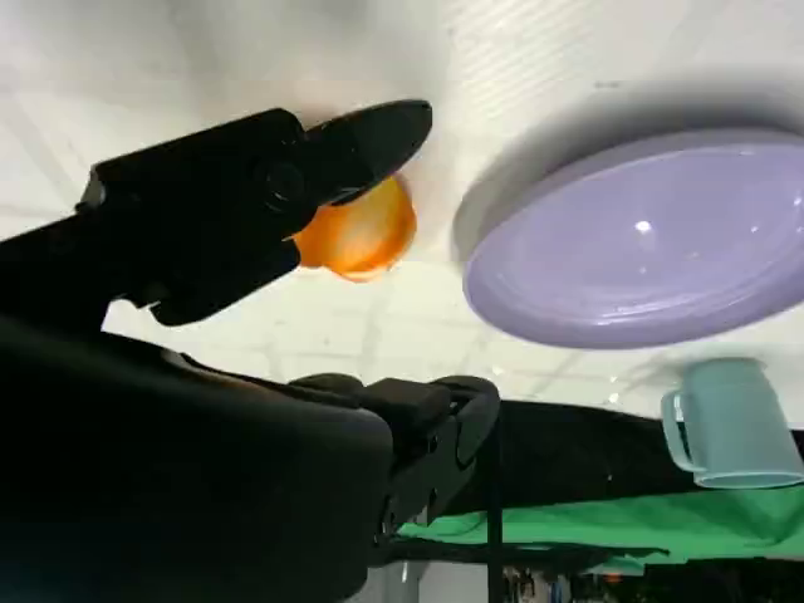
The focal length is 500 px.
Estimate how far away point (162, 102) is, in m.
0.20
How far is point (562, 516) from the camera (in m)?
0.85
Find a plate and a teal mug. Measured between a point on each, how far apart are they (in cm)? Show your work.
Plate: pixel (641, 245), depth ≈ 27.4 cm
Teal mug: pixel (729, 421), depth ≈ 38.8 cm
Difference across the image ≈ 17.9 cm
Depth difference = 38.8 − 27.4 = 11.4 cm
Distance = √(difference across the image² + depth difference²) = √(17.9² + 11.4²) = 21.2 cm
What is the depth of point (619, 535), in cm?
89.2
